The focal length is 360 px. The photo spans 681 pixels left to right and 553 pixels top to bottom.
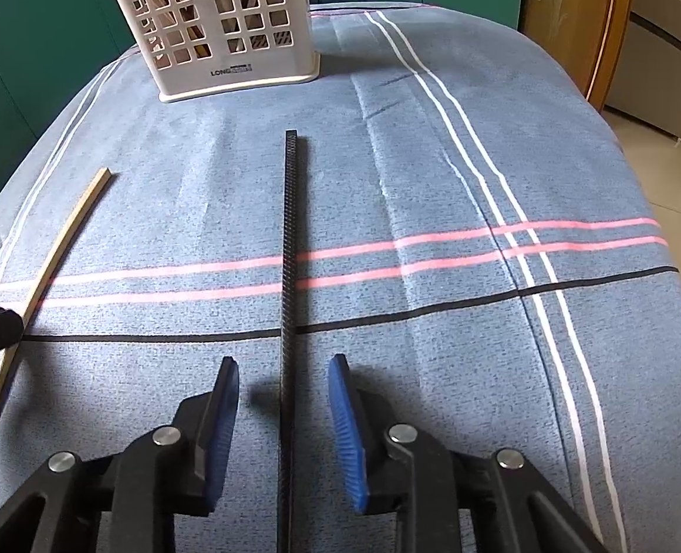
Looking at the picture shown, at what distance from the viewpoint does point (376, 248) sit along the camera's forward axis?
0.162 metres

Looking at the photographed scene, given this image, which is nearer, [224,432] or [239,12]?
[224,432]

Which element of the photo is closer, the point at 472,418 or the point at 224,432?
the point at 224,432

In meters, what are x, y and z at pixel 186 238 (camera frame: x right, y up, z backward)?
(-0.076, 0.019, -0.168)

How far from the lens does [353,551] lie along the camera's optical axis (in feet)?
0.311

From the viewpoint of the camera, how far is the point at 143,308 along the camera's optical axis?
14.6 cm

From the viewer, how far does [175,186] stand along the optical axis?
19.1cm

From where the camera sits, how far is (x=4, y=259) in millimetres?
164

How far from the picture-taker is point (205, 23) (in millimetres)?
199

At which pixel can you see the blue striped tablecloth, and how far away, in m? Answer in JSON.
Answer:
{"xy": [439, 159], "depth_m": 0.195}

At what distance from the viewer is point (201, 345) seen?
137 mm

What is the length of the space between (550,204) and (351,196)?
11.2 cm

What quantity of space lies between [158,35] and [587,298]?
0.319m

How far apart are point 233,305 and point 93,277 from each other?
8.3cm

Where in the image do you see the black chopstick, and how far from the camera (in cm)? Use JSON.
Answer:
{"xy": [289, 271], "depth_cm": 15.5}

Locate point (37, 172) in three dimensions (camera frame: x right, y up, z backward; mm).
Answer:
(-250, 90, -215)

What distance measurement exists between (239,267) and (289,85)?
0.169 metres

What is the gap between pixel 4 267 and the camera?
160mm
